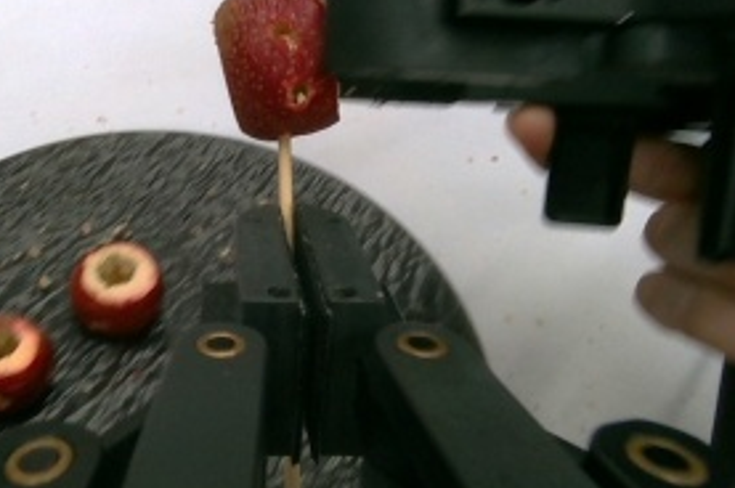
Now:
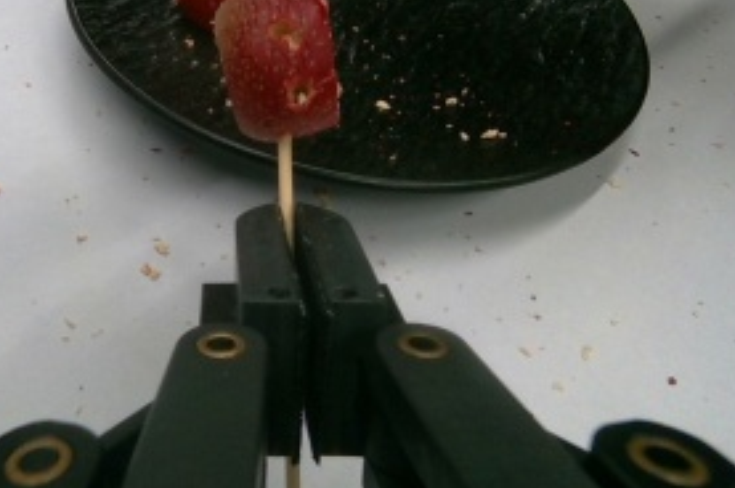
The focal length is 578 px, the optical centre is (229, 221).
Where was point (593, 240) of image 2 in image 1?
out of view
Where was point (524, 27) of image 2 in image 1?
hidden
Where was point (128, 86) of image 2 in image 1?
out of view
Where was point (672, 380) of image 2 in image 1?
out of view
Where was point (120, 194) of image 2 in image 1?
out of view
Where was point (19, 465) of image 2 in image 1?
on the gripper
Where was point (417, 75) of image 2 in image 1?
hidden
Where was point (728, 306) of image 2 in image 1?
out of view
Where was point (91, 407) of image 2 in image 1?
out of view
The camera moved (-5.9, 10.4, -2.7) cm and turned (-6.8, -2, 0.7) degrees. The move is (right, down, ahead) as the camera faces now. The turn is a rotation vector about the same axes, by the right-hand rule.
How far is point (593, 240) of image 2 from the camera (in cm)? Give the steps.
In image 1: out of view, so can't triangulate
Estimated depth ≈ 17.4 cm
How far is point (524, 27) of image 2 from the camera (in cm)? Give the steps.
In image 1: hidden, so can't triangulate
Estimated depth ≈ 22.1 cm
